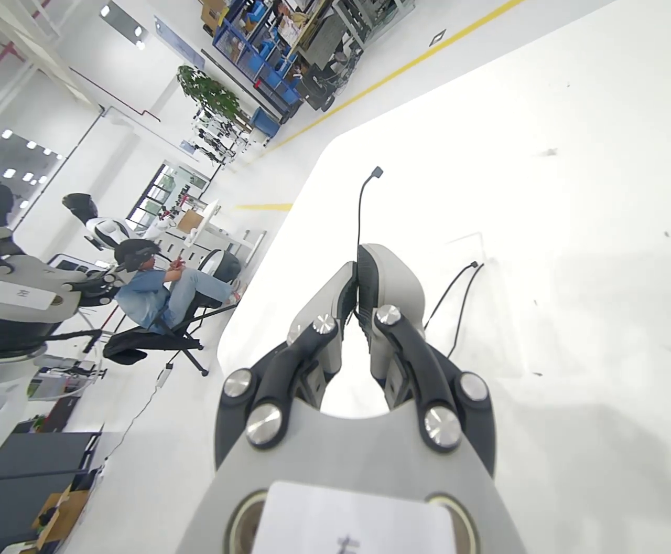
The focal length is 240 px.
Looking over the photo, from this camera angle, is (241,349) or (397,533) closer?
(397,533)

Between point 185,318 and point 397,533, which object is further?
point 185,318

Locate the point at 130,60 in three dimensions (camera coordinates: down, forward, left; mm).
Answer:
(-3741, 4401, 4246)

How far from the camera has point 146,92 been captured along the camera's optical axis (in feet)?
15.35

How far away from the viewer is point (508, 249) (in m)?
0.19

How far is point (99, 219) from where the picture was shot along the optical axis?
83.06 inches

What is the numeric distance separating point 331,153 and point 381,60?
2.93m

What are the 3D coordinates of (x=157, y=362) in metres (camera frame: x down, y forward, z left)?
(1.409, 3.191, 2.700)

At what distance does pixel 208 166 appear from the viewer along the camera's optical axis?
5375mm

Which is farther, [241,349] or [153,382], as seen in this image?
[153,382]

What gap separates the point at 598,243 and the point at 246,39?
5136mm

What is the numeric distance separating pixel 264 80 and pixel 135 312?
13.521 feet

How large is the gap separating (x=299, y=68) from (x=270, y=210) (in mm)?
2193

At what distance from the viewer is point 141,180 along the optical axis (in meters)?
4.95

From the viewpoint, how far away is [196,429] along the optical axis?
1.77m

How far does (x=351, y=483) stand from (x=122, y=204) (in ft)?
22.14

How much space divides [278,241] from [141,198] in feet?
19.75

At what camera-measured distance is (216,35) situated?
3.61 m

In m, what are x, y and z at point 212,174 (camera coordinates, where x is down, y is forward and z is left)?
(-1.943, 5.372, 3.295)

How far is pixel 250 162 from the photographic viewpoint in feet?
16.86

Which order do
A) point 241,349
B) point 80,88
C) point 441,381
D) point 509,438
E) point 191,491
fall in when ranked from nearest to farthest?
point 441,381
point 509,438
point 241,349
point 191,491
point 80,88

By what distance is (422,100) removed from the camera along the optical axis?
40.0 centimetres

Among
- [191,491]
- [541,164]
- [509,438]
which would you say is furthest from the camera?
[191,491]
